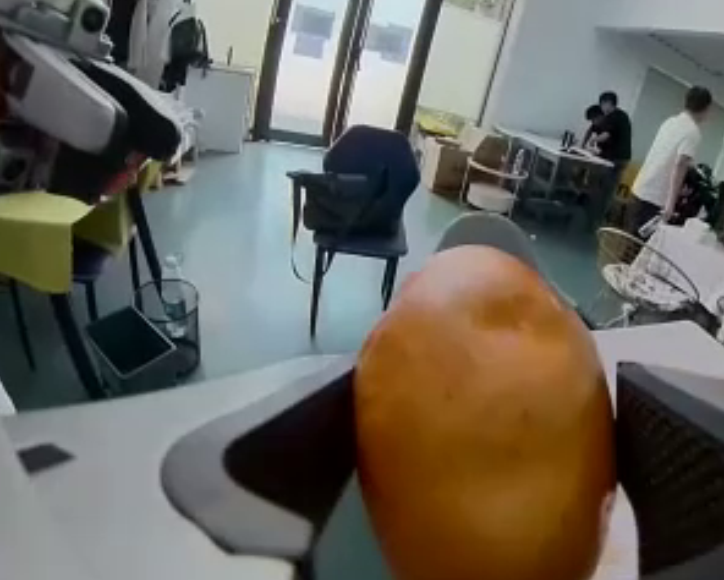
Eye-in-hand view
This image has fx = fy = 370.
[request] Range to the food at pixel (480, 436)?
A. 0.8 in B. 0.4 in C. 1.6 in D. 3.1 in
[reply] D. 3.1 in
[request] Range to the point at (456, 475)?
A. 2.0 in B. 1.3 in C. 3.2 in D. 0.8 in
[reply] C. 3.2 in
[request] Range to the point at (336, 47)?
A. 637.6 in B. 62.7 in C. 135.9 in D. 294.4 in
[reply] C. 135.9 in
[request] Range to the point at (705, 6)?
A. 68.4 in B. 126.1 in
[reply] A. 68.4 in
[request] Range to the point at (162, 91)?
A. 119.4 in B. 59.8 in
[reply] A. 119.4 in
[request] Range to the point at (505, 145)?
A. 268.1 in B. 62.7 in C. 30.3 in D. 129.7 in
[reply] D. 129.7 in
